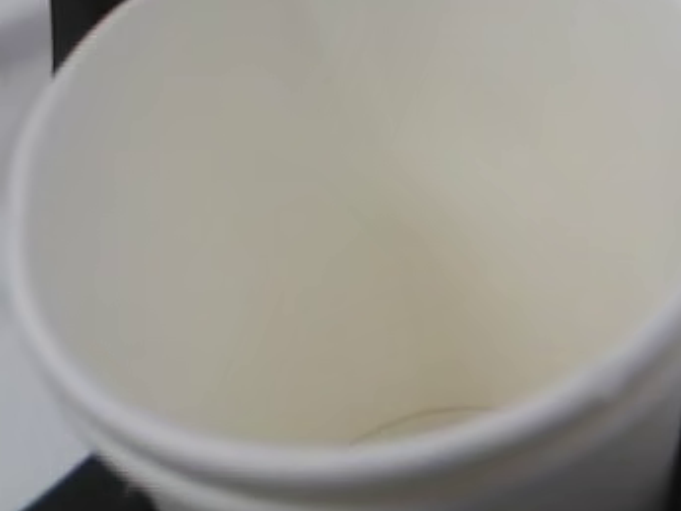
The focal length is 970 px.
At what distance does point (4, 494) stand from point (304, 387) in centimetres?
10.4

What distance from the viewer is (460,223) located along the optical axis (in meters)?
0.133

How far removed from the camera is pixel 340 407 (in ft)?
0.499

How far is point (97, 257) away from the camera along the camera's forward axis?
0.328 ft

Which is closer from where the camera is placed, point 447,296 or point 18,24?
point 447,296

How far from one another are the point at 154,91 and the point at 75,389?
4.2 centimetres

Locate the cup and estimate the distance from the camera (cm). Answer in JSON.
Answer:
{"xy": [387, 287], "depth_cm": 14.3}

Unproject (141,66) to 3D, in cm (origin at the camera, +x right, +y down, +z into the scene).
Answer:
(-2.1, -2.0, 10.6)

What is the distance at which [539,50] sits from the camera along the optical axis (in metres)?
0.109

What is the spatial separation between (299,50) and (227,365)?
0.134ft

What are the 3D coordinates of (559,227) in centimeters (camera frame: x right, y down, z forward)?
(2.8, -0.4, 12.3)

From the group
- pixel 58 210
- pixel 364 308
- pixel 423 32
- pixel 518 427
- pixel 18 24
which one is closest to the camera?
pixel 518 427

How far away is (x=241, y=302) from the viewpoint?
12.7 centimetres

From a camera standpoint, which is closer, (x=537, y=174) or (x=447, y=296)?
(x=537, y=174)

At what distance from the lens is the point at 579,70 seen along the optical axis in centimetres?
10.5

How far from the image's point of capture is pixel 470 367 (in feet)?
0.505

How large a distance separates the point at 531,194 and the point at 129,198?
5.0 centimetres

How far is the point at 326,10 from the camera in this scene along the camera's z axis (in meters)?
0.115
